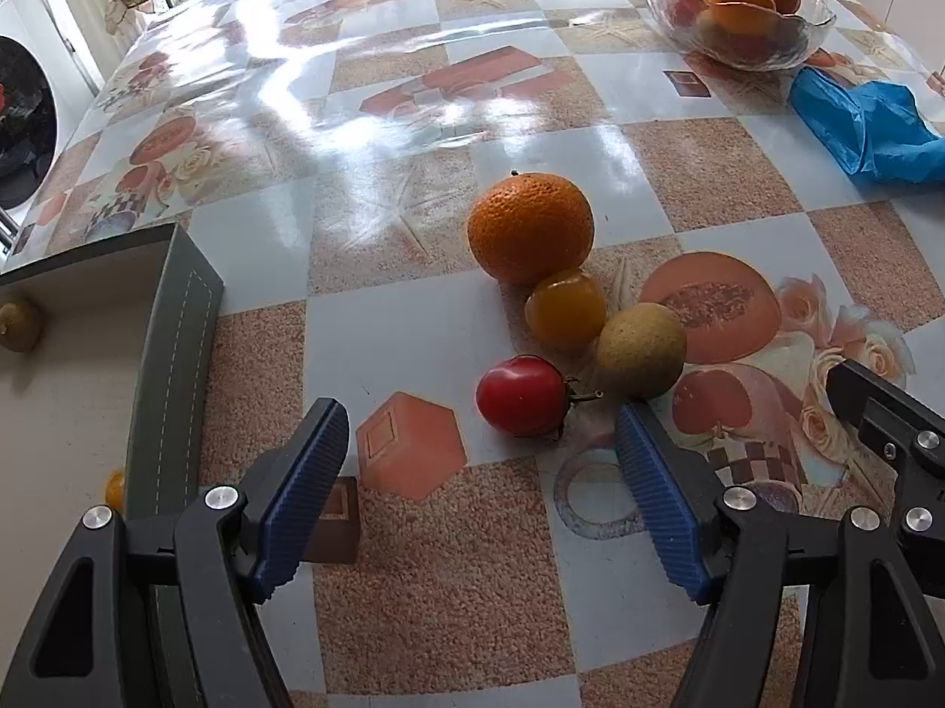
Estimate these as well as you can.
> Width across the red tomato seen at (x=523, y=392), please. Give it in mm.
23 millimeters
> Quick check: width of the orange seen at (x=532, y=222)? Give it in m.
0.036 meters
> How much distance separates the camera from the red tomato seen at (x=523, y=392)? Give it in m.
0.111 meters
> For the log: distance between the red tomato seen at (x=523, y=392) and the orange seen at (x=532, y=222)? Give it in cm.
4.5 centimeters
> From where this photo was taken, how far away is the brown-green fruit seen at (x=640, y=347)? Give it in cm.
11.3 centimeters
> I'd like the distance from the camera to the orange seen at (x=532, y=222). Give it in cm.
12.5 centimeters
